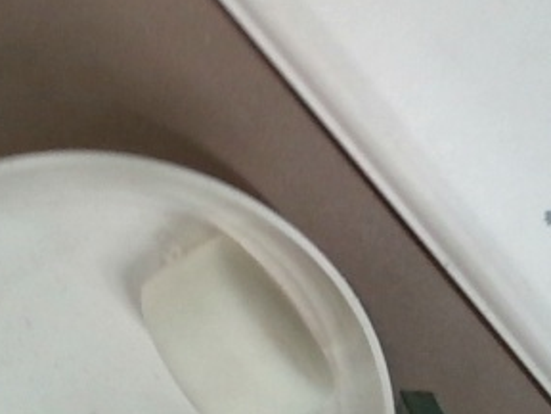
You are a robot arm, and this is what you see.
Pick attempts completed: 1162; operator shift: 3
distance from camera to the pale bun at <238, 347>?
I'd estimate 0.232 m.
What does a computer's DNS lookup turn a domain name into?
An IP address
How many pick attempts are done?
1162 pick attempts have been completed.
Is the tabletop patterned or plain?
Mostly plain
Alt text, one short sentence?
A pale, bun-like item sits in a round white dish on a brown surface.
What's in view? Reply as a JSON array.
["round white dish", "pale bun-like item", "white tray-like object", "brown surface", "small dark green object"]
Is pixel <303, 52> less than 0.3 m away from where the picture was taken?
yes
